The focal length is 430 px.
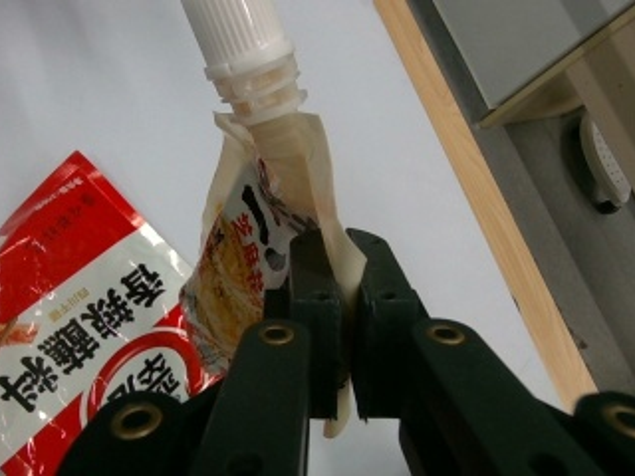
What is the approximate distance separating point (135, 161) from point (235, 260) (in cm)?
21.0

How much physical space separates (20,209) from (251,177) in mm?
223

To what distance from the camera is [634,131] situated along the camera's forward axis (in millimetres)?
1220

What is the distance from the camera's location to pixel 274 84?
0.296 ft

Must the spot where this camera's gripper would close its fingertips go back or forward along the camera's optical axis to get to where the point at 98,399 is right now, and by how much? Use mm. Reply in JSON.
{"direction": "forward", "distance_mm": 139}

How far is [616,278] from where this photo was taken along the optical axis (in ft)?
5.322

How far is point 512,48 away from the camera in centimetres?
140.4

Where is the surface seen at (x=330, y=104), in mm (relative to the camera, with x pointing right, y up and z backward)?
(13, 135, -435)

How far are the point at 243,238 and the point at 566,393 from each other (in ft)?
1.527

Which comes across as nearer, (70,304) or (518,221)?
(70,304)

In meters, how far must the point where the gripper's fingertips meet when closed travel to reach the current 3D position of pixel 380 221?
0.303

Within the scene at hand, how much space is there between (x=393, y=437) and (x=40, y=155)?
1.099 ft

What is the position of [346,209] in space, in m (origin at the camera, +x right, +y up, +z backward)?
(0.026, 0.026, -0.396)

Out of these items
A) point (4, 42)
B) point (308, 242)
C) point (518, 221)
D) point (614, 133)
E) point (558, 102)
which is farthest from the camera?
point (558, 102)

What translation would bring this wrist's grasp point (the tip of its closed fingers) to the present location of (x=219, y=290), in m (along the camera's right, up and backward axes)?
(-0.042, -0.014, -0.054)

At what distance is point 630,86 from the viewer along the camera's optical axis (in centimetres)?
120.1

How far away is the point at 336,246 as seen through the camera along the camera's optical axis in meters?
0.090

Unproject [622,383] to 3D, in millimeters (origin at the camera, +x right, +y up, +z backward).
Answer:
(986, -473, -1437)

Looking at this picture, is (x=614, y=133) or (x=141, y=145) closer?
(x=141, y=145)

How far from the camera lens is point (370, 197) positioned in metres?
0.414

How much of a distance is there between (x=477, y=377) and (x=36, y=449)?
262 millimetres

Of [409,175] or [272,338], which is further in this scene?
[409,175]

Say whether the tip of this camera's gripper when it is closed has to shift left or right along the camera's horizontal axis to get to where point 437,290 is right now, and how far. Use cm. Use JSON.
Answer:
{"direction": "right", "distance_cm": 10.9}

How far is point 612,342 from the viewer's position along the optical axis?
1.484 metres

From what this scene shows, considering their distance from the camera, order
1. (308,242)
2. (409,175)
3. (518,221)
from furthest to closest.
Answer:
(518,221)
(409,175)
(308,242)

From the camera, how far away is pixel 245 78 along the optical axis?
0.292ft

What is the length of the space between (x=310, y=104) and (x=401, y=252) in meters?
0.169
